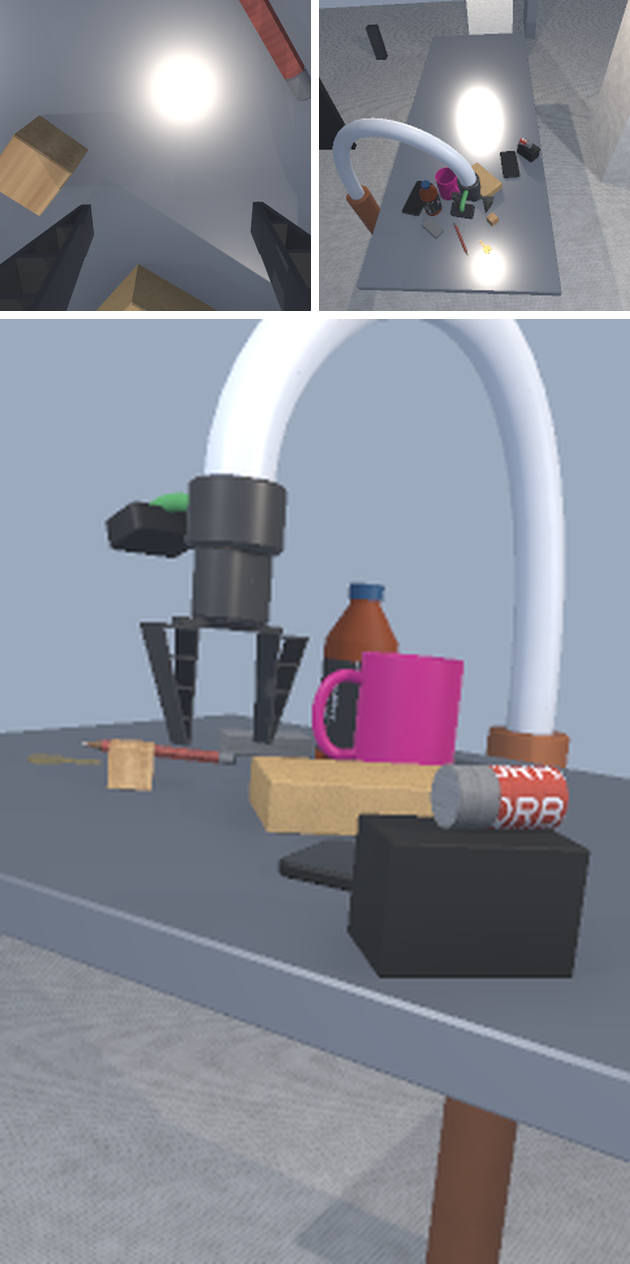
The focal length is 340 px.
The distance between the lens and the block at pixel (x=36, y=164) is 160 mm.
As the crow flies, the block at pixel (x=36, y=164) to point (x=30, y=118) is 36 mm.
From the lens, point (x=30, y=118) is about 184 mm away.
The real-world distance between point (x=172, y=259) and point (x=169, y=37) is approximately 132 mm.
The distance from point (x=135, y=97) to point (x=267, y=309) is 166 mm.
